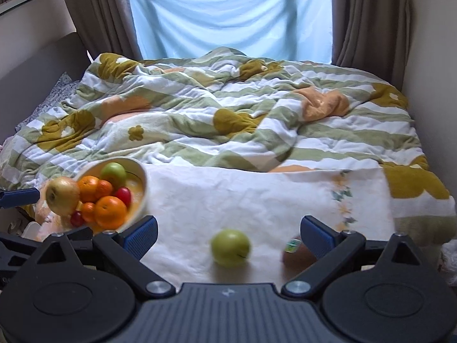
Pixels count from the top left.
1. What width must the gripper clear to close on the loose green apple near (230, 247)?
About 5.2 centimeters
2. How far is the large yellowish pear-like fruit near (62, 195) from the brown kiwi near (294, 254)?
About 36.5 centimeters
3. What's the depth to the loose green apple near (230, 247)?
About 28.3 centimeters
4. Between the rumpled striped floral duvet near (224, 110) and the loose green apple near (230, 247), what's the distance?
About 58.8 centimeters
